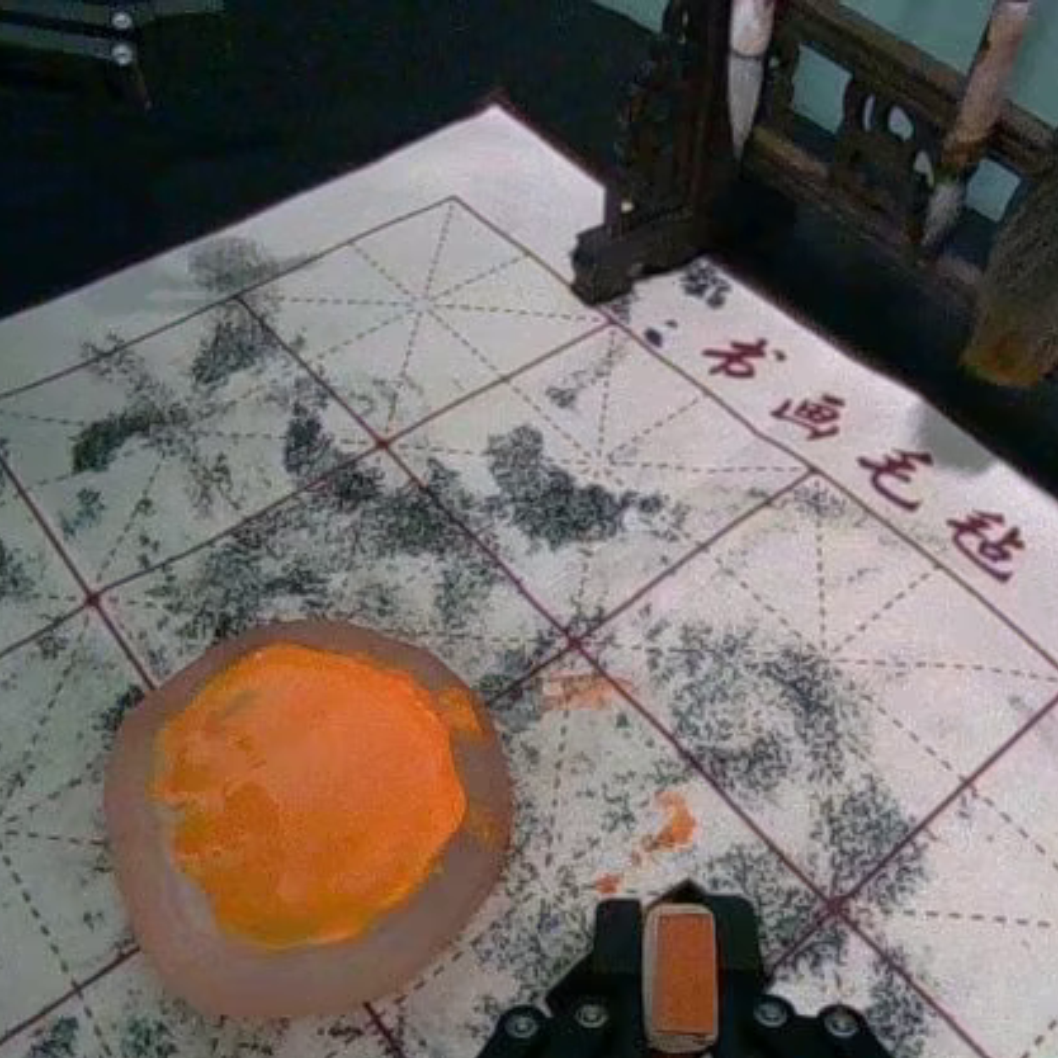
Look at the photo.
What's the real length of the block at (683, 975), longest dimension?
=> 2.0 cm.
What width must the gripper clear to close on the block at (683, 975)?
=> 1.1 cm.
